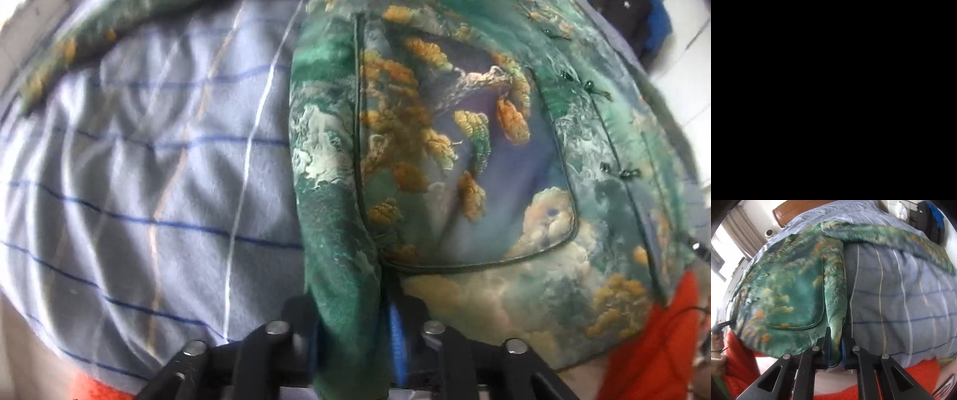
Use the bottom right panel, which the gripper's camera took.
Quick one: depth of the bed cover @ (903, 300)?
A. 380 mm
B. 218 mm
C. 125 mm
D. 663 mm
C
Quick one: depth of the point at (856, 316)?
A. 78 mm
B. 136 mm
B
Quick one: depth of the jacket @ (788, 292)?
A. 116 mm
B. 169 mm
B
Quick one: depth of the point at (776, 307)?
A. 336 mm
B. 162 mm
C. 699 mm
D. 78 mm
B
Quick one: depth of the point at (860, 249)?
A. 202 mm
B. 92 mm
A
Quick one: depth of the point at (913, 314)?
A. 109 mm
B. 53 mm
A
